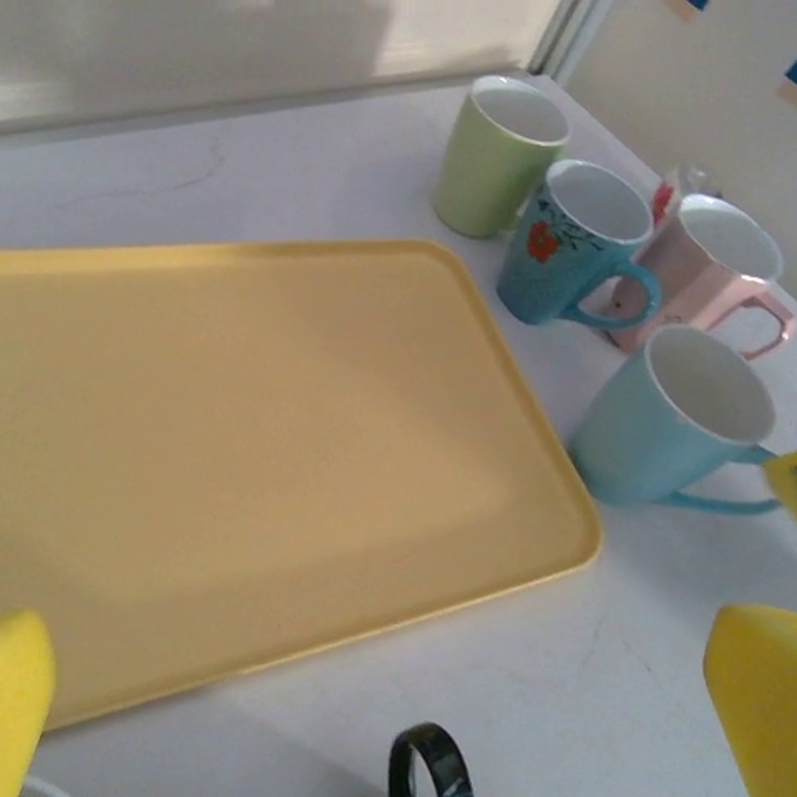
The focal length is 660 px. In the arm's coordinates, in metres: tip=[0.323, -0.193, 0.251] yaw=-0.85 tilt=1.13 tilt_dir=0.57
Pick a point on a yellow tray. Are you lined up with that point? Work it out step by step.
Yellow tray: pixel (228, 457)
Going straight down, the gripper lands: below the picture
Gap right in the picture ≈ -0.017 m
Gap up in the picture ≈ 0.168 m
Picture right, in the arm's axes = (cos(yaw), sin(yaw)) = (cos(-0.85), sin(-0.85)) = (0.660, -0.751)
Picture up, in the arm's axes = (-sin(yaw), cos(yaw)) = (0.751, 0.660)
Move = gap right × picture right + gap up × picture up = -0.017 × (0.660, -0.751) + 0.168 × (0.751, 0.660) = (0.115, 0.124) m
Target = tip + move = (0.323, -0.193) + (0.115, 0.124) = (0.438, -0.069) m
Distance to move = √(0.115² + 0.124²) = 0.169 m
Lined up (within 0.02 m)? 0.169 ≥ 0.02, so no
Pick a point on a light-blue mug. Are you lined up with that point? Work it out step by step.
Light-blue mug: pixel (701, 397)
Going straight down, the gripper lands: below the picture
Gap right in the picture ≈ 0.259 m
Gap up in the picture ≈ 0.216 m
Picture right, in the arm's axes = (cos(yaw), sin(yaw)) = (cos(-0.85), sin(-0.85)) = (0.660, -0.751)
Picture up, in the arm's axes = (-sin(yaw), cos(yaw)) = (0.751, 0.660)
Move = gap right × picture right + gap up × picture up = 0.259 × (0.660, -0.751) + 0.216 × (0.751, 0.660) = (0.333, -0.052) m
Target = tip + move = (0.323, -0.193) + (0.333, -0.052) = (0.656, -0.245) m
Distance to move = √(0.333² + (-0.052)²) = 0.337 m
Lined up (within 0.02 m)? 0.337 ≥ 0.02, so no
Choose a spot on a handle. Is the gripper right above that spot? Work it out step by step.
Handle: pixel (626, 269)
Going straight down, the gripper lands: below the picture
Gap right in the picture ≈ 0.221 m
Gap up in the picture ≈ 0.306 m
Picture right, in the arm's axes = (cos(yaw), sin(yaw)) = (cos(-0.85), sin(-0.85)) = (0.660, -0.751)
Picture up, in the arm's axes = (-sin(yaw), cos(yaw)) = (0.751, 0.660)
Move = gap right × picture right + gap up × picture up = 0.221 × (0.660, -0.751) + 0.306 × (0.751, 0.660) = (0.376, 0.036) m
Target = tip + move = (0.323, -0.193) + (0.376, 0.036) = (0.699, -0.157) m
Distance to move = √(0.376² + 0.036²) = 0.378 m
Lined up (within 0.02 m)? 0.378 ≥ 0.02, so no
